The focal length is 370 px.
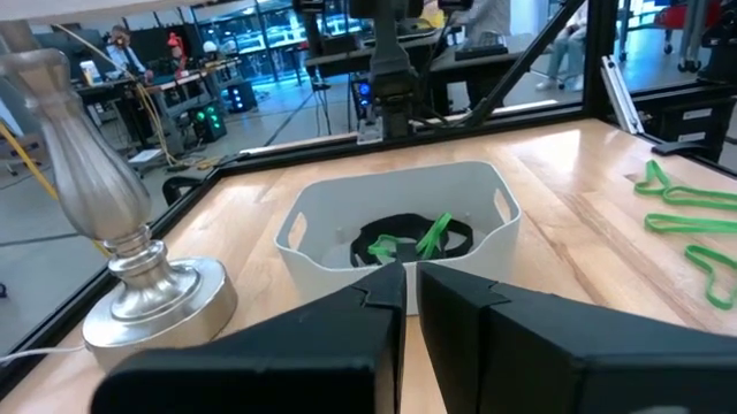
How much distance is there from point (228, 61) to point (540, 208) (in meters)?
4.427

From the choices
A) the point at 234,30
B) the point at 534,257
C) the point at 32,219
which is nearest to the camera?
the point at 534,257

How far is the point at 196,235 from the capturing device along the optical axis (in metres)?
0.526

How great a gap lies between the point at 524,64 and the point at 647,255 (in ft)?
1.443

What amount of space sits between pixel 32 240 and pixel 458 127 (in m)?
3.454

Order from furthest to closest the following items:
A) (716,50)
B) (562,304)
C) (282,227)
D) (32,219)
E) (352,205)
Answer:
1. (32,219)
2. (716,50)
3. (352,205)
4. (282,227)
5. (562,304)

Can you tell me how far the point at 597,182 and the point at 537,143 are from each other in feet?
0.554

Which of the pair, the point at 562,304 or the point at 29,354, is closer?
the point at 562,304

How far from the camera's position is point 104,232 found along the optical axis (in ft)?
0.961

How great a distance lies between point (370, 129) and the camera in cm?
76.7

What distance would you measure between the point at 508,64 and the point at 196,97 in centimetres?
378.1

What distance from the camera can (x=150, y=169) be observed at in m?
3.655

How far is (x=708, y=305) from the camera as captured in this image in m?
0.269

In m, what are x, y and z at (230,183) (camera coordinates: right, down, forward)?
(-0.264, -0.052, 0.699)

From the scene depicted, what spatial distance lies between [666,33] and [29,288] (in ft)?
18.274

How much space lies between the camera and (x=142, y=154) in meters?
3.707

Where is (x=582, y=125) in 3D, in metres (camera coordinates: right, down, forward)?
(0.371, -0.150, 0.653)

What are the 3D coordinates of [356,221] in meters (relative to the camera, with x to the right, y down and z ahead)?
(-0.017, 0.012, 0.415)

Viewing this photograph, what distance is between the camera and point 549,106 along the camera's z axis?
0.725 meters

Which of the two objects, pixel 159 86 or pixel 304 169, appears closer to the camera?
pixel 304 169

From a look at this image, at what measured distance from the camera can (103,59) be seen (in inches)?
139.95

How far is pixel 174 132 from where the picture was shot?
12.393ft

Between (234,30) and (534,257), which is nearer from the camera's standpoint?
(534,257)
